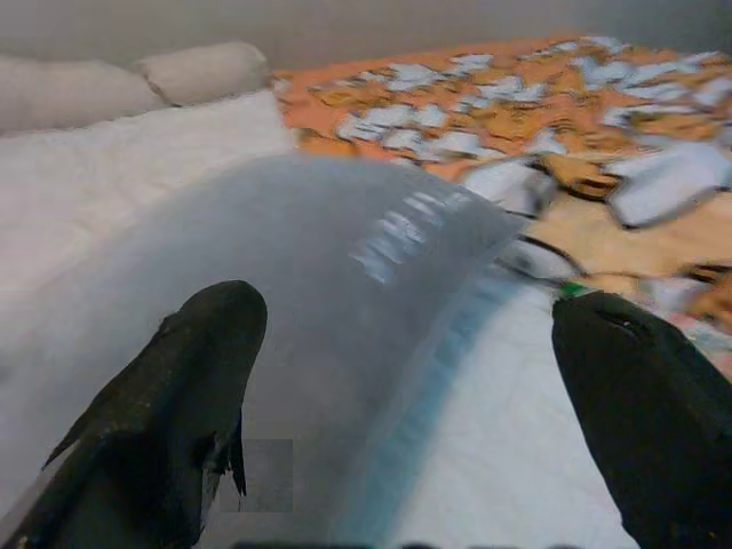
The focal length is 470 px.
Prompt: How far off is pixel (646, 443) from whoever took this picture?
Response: 7.2 centimetres

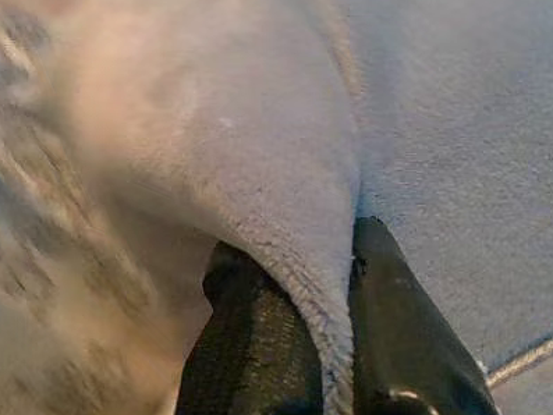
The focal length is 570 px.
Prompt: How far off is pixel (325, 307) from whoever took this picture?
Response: 6.5 centimetres

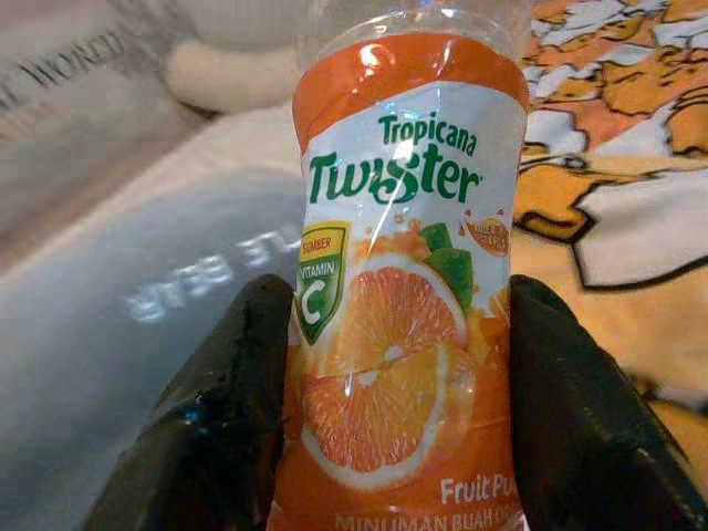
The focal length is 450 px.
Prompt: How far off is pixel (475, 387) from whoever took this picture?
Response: 7.3 centimetres

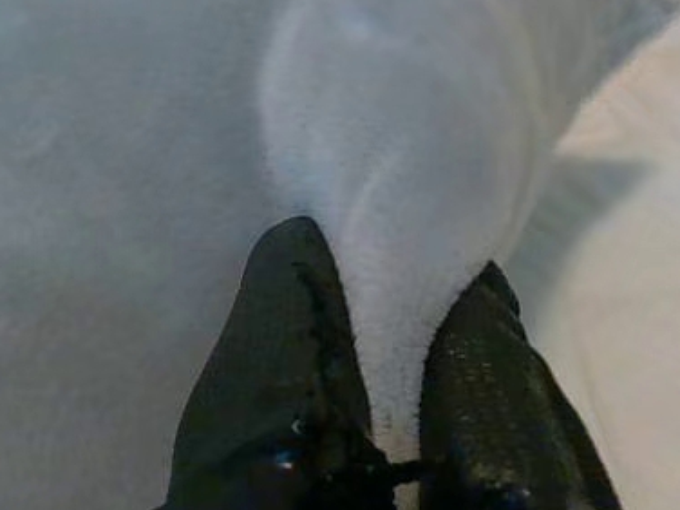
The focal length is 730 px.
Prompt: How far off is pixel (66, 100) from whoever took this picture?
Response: 11.1 centimetres

